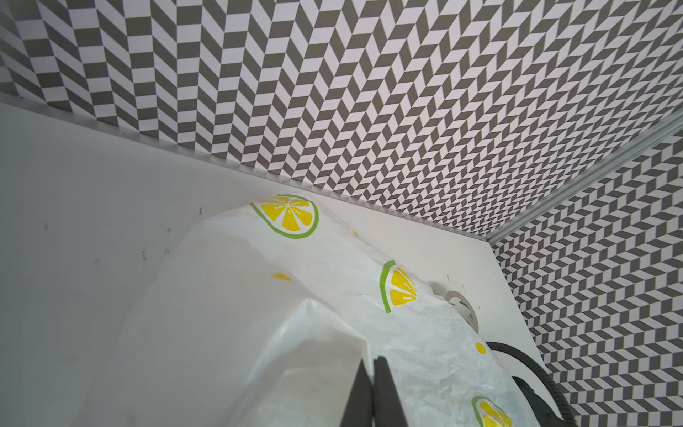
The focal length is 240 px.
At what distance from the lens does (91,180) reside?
0.322 metres

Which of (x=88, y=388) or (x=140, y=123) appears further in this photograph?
(x=140, y=123)

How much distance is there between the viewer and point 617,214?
60.9cm

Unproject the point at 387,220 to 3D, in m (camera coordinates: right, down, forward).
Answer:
(0.074, -0.016, 0.646)

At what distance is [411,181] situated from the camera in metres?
0.612

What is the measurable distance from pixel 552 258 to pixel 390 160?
0.602 meters

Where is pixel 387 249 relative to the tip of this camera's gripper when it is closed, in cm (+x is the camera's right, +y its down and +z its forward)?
(7.0, 0.2, 49.7)

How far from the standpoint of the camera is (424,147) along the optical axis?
534 mm

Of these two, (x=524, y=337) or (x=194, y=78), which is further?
(x=524, y=337)

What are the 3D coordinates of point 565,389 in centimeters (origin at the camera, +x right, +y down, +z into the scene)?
(57.2, 42.4, 66.6)

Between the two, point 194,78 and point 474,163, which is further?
point 474,163

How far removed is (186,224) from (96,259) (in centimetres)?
9.9

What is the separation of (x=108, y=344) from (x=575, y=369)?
38.51 inches

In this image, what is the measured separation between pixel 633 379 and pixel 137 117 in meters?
1.108

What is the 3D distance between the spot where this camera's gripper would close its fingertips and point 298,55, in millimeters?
395

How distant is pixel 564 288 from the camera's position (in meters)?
0.701

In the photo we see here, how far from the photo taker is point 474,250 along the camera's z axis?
32.92 inches

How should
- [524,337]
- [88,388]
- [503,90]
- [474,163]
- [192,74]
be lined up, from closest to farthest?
[88,388], [192,74], [503,90], [474,163], [524,337]

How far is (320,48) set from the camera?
1.142 feet

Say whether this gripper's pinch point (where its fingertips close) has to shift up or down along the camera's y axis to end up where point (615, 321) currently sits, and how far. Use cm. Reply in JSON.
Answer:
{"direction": "down", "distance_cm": 16.6}

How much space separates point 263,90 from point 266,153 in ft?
0.378

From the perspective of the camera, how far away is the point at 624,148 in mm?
618

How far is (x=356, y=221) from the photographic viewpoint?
1.878 ft

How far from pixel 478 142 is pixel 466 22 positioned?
0.245 metres

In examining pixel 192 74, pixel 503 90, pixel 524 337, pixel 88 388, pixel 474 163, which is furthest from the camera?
pixel 524 337

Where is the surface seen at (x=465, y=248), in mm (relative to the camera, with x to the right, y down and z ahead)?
(356, 68, 809)

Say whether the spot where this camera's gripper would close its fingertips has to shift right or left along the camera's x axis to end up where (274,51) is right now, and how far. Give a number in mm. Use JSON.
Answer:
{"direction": "left", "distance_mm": 122}
